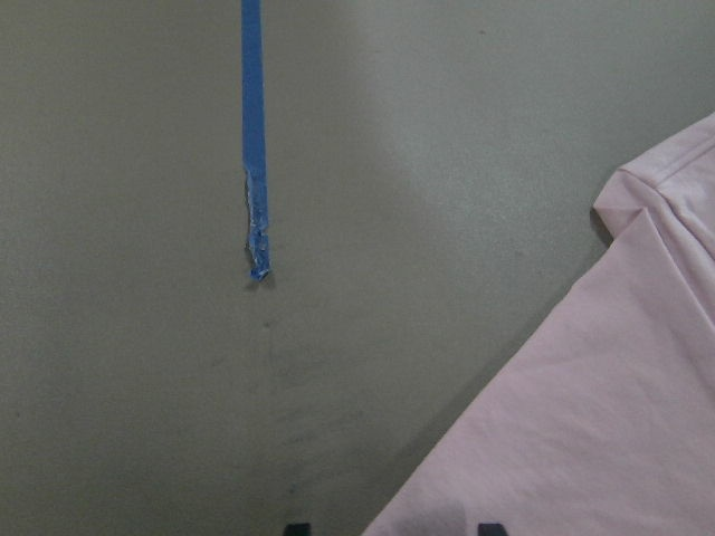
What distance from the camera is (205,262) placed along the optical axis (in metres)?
0.204

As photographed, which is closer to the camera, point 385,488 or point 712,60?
point 385,488

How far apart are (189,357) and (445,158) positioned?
13.8cm

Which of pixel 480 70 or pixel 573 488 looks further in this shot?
pixel 480 70

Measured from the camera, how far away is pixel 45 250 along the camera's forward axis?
20.3 cm

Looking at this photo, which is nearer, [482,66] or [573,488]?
[573,488]

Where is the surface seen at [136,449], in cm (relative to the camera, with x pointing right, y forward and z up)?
(-7.3, 17.1, -5.9)

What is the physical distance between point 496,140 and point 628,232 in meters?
0.071

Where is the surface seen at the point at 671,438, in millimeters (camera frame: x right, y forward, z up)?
(109, 180, -58)

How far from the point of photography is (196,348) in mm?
188

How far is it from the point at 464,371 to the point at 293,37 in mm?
188

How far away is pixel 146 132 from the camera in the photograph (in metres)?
0.233

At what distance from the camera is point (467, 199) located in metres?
0.224

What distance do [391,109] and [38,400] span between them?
0.187 m

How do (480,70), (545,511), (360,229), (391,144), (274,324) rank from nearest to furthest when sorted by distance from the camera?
(545,511)
(274,324)
(360,229)
(391,144)
(480,70)

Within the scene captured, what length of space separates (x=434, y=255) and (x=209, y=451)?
0.111 metres

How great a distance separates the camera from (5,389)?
17.7cm

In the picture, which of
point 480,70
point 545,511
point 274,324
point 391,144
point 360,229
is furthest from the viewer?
point 480,70

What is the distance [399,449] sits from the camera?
0.175 metres

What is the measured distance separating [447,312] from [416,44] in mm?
150

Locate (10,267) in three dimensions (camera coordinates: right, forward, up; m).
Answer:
(-0.133, 0.199, 0.001)

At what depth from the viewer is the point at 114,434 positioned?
0.172 m

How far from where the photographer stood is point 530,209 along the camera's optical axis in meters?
0.224
